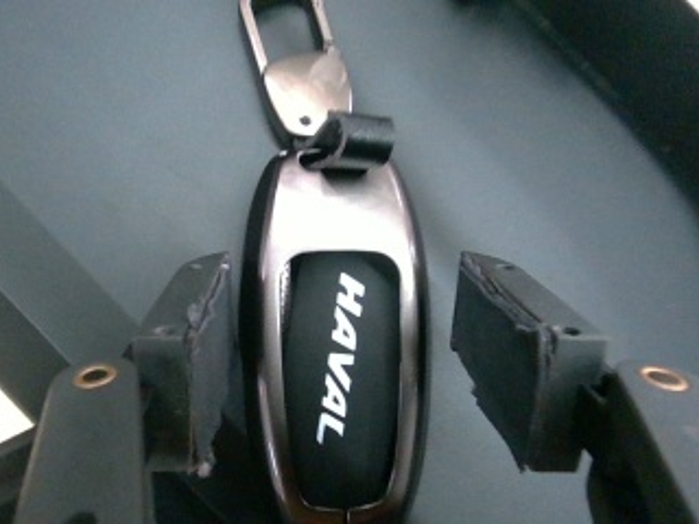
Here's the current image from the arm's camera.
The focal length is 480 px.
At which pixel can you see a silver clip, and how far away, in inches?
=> (295,60), 4.7 inches
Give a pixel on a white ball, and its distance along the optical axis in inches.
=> not visible
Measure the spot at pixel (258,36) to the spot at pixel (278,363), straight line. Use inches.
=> roughly 3.4 inches
